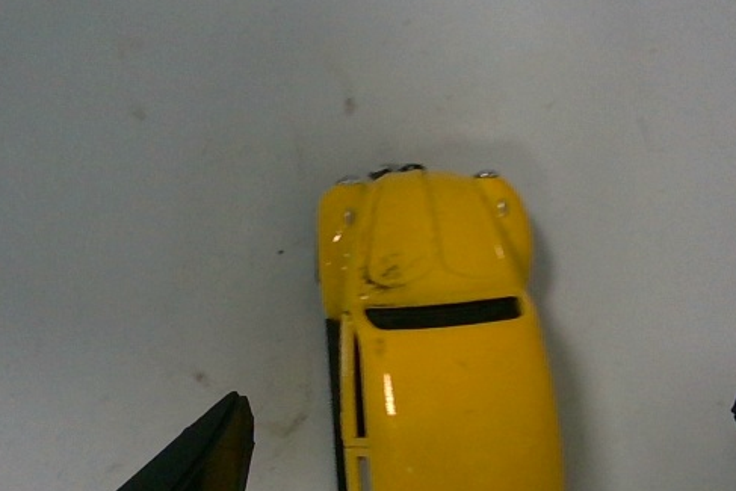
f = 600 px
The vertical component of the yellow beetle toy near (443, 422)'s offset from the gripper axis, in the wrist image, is 0.4 centimetres down.
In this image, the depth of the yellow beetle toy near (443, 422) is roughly 10.1 centimetres.
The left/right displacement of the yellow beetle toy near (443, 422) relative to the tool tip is 0.4 centimetres to the left.
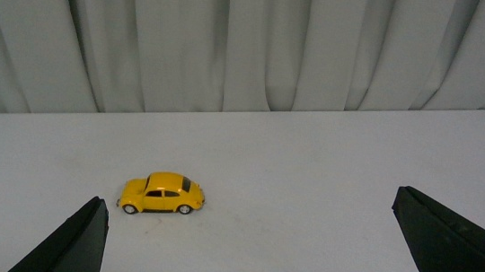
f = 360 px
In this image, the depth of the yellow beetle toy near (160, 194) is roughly 41.0 centimetres.
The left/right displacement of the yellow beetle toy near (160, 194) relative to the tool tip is 6.2 centimetres to the left.
